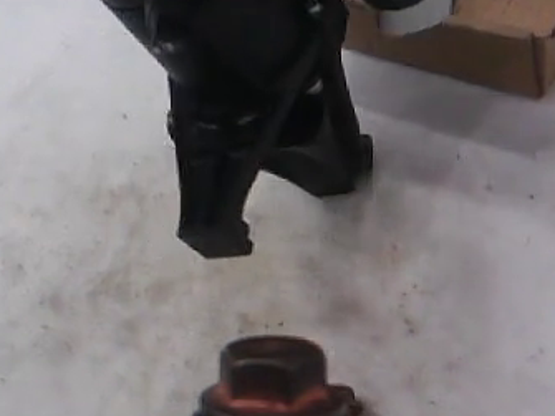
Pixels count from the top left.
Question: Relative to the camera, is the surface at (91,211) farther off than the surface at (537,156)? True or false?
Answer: True

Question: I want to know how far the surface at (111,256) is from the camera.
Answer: Approx. 0.395m

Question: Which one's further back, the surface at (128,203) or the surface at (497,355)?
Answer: The surface at (128,203)

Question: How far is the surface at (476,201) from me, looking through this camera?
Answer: Approx. 0.347m

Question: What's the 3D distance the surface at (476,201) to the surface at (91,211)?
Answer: Approx. 0.192m

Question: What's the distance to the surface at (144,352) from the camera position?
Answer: Approx. 0.360m

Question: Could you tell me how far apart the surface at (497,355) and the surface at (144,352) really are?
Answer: Approx. 0.152m

